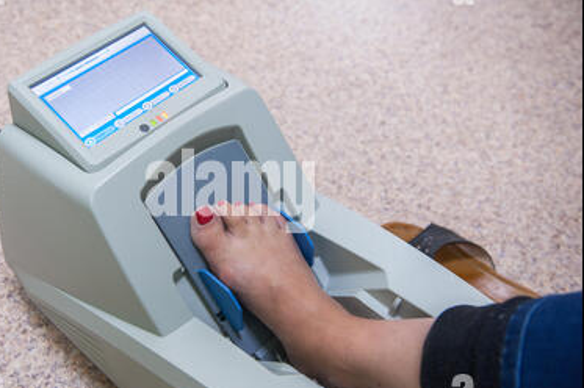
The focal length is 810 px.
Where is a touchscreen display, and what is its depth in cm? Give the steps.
Position in the image: (115, 85)
Opposite edges: (52, 110), (179, 58)
Apparent size = sqrt((179 - 52)^2 + (110 - 58)^2) = 137 px
Real size: about 14.4 cm
Depth = focal length * real size / apparent size = 810 * 14.4 / 137 = 85.1 cm
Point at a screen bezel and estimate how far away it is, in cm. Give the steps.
Position in the image: (122, 136)
Opposite edges: (22, 122), (215, 68)
Apparent size = sqrt((215 - 22)^2 + (122 - 68)^2) = 200 px
Real size: about 20.3 cm
Depth = focal length * real size / apparent size = 810 * 20.3 / 200 = 82.2 cm
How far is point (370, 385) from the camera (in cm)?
84.0
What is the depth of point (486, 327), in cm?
74.0
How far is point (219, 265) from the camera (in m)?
0.90
